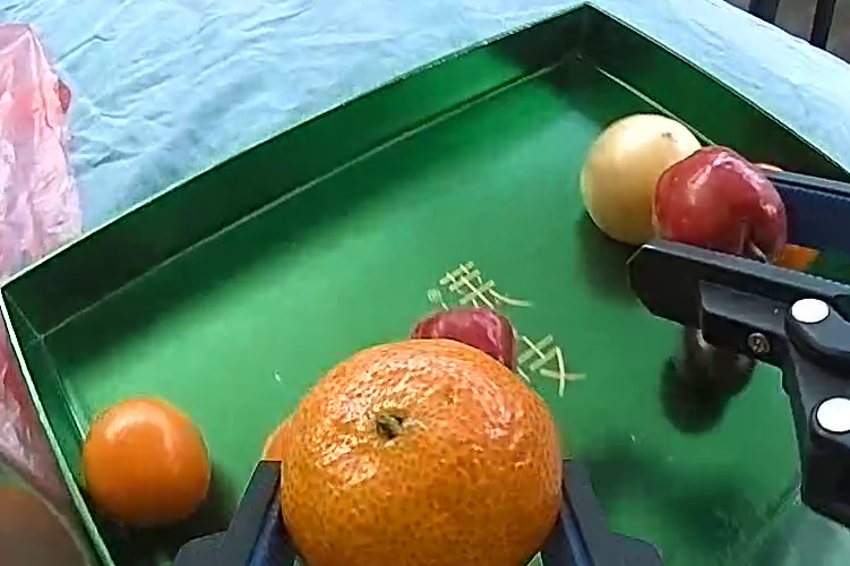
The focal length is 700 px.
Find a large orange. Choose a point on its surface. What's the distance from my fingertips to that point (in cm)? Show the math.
Where the fingertips would meet: at (410, 483), depth ≈ 13.1 cm
Large orange: at (418, 478), depth ≈ 9.2 cm
Forward = object depth - fingertip depth = 9.2 - 13.1 = -3.9 cm
Right of the fingertips ≈ 0.1 cm
Down from the fingertips ≈ -1.1 cm
Total distance = √(forward² + right² + down²) = √((-3.9)² + 0.1² + (-1.1)²) = 4.1 cm
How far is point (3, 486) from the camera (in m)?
0.135
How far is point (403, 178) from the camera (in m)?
0.286
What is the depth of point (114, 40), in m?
0.370
